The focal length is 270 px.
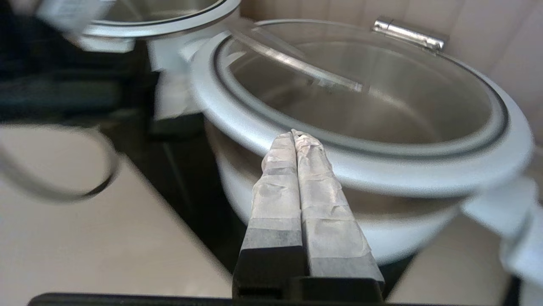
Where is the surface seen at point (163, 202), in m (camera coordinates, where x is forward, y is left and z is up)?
(0.361, 0.146, -0.064)

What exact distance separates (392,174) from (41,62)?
27.1 centimetres

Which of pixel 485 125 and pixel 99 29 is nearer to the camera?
pixel 485 125

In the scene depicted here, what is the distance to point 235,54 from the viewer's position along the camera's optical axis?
1.021 ft

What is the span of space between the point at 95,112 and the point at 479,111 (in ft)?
1.156

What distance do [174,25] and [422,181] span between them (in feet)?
1.443

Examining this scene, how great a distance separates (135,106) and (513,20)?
47.6 cm

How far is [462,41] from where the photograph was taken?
0.412 m

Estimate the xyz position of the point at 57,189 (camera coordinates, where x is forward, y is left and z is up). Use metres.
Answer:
(0.377, 0.302, -0.050)

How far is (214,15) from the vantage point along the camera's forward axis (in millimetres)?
483

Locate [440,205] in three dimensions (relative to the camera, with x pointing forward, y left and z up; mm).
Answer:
(219, -135, -42)

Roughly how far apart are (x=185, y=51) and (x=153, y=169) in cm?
21.5

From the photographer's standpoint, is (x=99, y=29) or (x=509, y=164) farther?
(x=99, y=29)

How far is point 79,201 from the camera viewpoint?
1.189 ft

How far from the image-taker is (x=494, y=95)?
27.4 centimetres

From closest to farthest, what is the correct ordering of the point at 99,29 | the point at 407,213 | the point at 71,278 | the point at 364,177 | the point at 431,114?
the point at 364,177, the point at 407,213, the point at 71,278, the point at 431,114, the point at 99,29

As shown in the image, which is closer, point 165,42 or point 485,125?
point 485,125

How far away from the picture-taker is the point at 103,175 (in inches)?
15.52

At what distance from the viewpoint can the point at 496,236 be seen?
1.048 feet

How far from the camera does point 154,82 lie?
0.234 metres

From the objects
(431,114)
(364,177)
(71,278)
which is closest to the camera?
(364,177)

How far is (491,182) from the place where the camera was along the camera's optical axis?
188 mm

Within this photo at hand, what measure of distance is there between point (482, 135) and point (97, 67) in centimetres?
31.4
